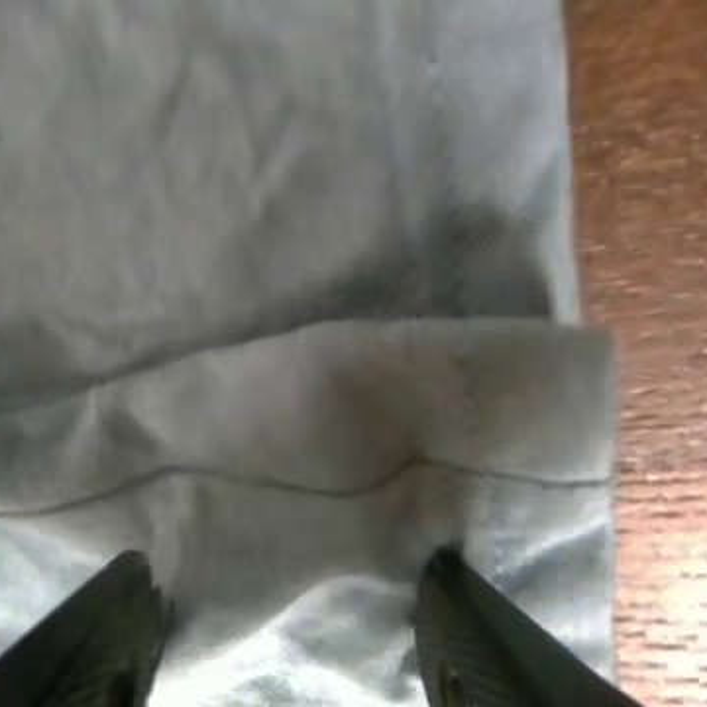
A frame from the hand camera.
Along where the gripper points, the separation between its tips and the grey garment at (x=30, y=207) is 0.029 m.
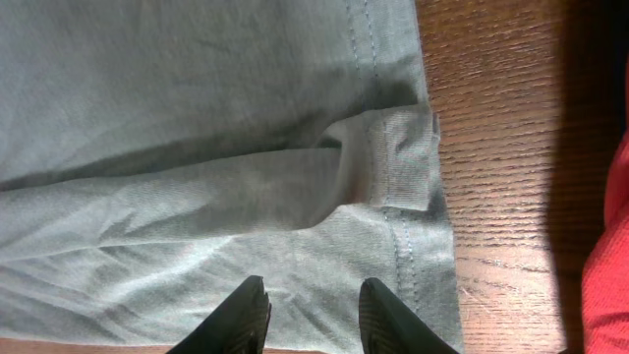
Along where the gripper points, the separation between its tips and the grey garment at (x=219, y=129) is 0.050 m.
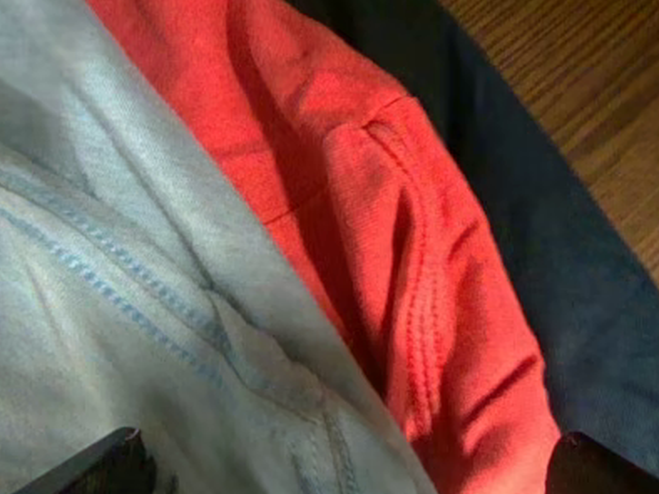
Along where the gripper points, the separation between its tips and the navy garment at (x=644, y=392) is 0.039 m.
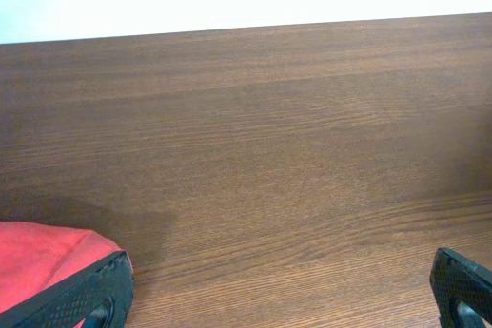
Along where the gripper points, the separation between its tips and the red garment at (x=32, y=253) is 0.136 m.
